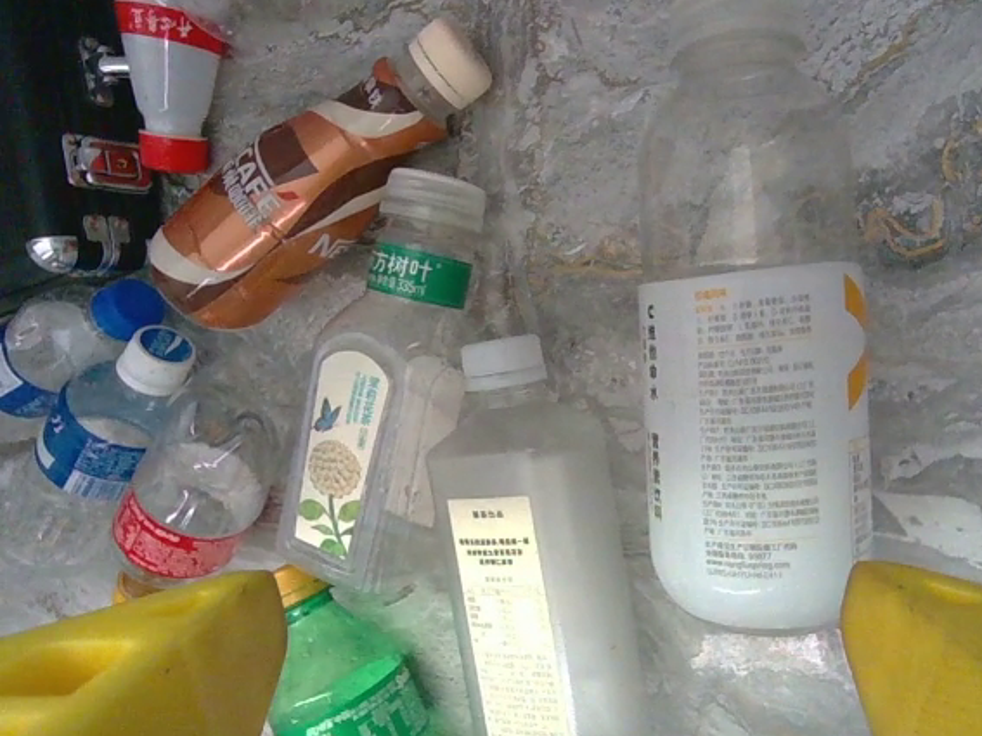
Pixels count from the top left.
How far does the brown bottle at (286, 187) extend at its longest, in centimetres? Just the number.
16.2
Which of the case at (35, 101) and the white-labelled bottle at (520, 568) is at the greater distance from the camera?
case
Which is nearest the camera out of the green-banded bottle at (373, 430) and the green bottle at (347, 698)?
green-banded bottle
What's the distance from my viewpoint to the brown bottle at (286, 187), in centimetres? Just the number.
26.3
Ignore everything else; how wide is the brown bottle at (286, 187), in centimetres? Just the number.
5.3
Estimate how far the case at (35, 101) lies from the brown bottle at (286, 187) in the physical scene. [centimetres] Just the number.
16.8
